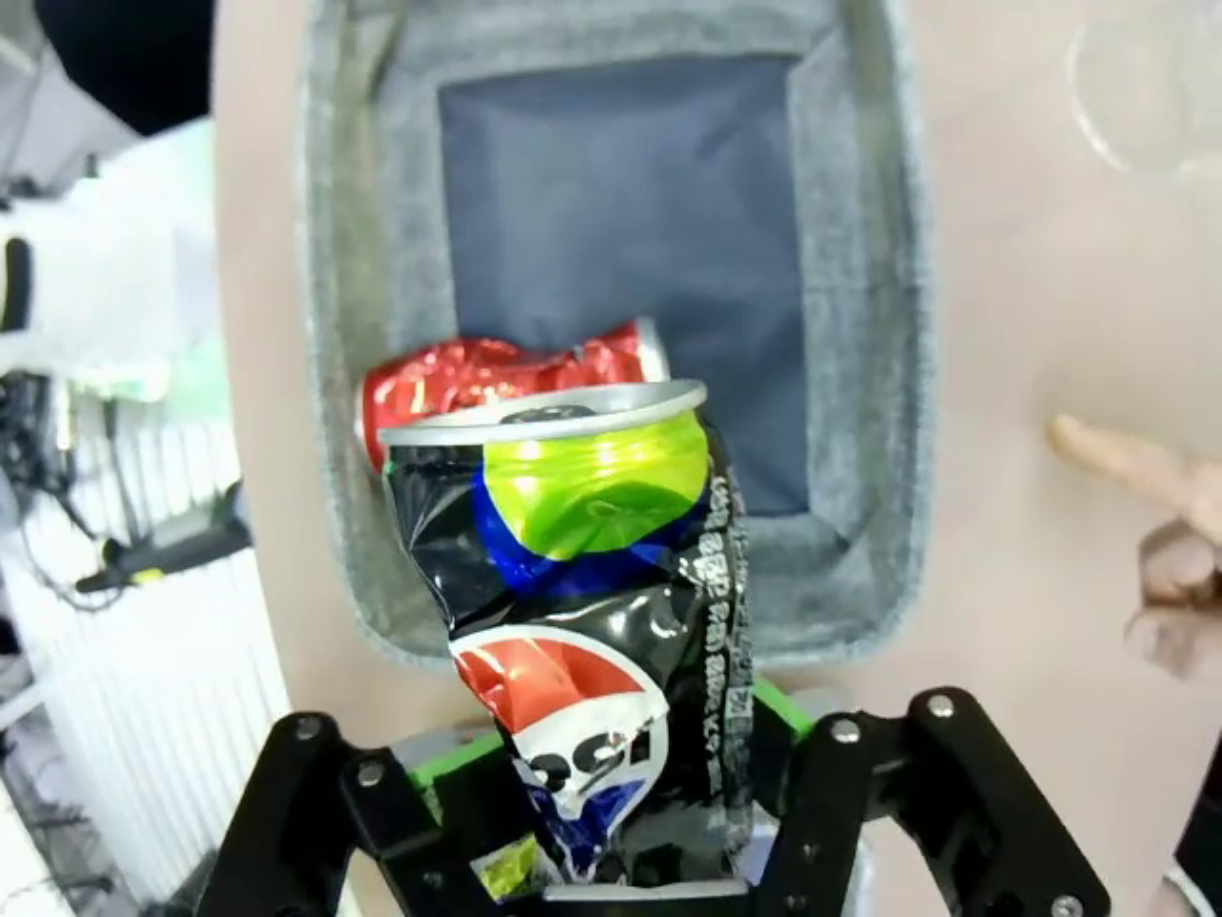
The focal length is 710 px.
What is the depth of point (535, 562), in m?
0.091
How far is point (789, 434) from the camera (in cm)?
30.2
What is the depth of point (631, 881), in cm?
10.0
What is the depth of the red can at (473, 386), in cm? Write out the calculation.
Physical size: about 12.6 cm
Endpoints: (355, 425), (653, 329)
Size in pixels = sqrt((653 - 355)^2 + (425 - 329)^2) = 313 px
Depth = focal length * physical size / size in pixels = 710 * 12.6 / 313 = 28.6 cm
